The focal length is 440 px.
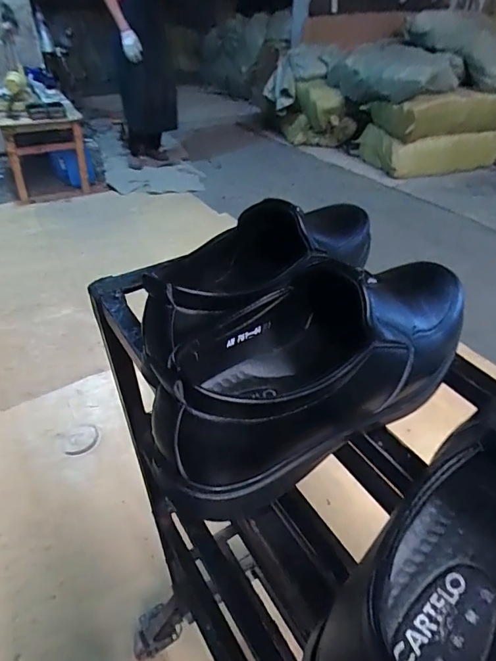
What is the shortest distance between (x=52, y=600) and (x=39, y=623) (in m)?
0.057

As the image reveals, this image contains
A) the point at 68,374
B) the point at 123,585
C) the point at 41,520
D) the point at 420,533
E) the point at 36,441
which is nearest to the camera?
the point at 420,533

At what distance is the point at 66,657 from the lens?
1.077m

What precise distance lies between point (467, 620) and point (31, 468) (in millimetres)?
1581

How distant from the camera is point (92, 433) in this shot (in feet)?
5.342

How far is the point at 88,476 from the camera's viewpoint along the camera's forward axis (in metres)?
1.455

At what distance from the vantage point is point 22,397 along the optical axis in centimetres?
183.2

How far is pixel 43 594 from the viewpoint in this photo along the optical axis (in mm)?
1186

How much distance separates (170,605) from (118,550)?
31.9cm

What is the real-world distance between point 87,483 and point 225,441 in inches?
54.09

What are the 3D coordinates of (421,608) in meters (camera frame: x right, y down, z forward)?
(0.077, 0.123, 0.197)

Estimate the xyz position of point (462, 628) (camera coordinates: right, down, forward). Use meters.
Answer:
(0.091, 0.127, 0.189)

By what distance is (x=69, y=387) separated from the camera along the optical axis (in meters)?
1.782

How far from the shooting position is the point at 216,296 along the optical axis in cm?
29.0

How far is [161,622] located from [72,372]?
1187 millimetres

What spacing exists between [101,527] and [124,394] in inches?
38.89

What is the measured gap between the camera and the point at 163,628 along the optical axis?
40.26 inches

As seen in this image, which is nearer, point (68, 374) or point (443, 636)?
point (443, 636)

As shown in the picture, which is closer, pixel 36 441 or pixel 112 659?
pixel 112 659

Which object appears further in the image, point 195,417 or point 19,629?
point 19,629

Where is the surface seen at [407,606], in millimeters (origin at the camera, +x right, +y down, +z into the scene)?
(71, 124, 199)

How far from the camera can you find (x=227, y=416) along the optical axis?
0.225m

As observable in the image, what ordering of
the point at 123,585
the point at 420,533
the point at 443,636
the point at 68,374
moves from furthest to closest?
the point at 68,374 → the point at 123,585 → the point at 420,533 → the point at 443,636
